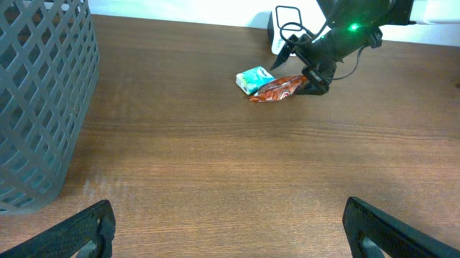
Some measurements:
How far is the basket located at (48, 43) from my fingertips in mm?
314 millimetres

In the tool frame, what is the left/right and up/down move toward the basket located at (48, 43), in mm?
218 millimetres left, 43 millimetres up

